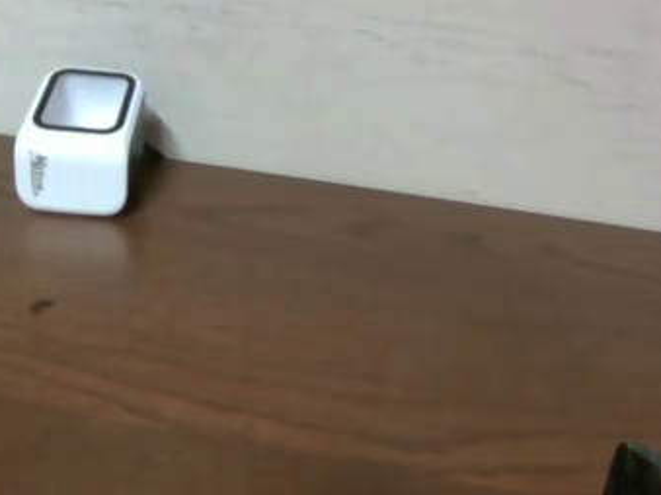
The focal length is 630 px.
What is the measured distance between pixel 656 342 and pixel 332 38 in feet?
1.144

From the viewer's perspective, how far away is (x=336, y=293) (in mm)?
447

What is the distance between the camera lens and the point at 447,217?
1.920 ft

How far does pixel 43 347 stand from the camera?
1.151 ft

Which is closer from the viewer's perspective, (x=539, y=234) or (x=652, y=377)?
(x=652, y=377)

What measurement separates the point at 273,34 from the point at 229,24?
4.1 cm

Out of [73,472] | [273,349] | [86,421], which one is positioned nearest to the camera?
[73,472]

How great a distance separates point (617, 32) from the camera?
537 mm

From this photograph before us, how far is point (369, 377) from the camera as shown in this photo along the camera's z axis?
37.3 cm

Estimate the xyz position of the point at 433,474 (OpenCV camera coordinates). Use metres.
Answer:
(0.051, 0.113, 0.316)

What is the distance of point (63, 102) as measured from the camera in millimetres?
509

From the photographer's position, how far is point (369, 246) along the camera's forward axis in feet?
1.690

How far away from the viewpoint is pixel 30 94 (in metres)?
0.598

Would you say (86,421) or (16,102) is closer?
(86,421)

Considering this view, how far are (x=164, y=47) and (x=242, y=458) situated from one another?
1.326 feet

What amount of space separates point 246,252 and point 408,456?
21.3 centimetres

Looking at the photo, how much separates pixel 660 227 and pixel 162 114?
47.8 cm

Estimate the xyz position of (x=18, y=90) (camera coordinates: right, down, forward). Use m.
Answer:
(-0.305, -0.154, 0.598)

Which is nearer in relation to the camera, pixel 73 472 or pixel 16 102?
pixel 73 472

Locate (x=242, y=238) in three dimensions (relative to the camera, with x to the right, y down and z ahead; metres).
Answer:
(-0.070, -0.007, 0.496)

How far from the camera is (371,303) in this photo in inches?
17.45

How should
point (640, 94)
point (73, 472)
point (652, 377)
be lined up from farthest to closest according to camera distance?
point (640, 94), point (652, 377), point (73, 472)

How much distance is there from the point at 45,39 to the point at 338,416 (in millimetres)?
456
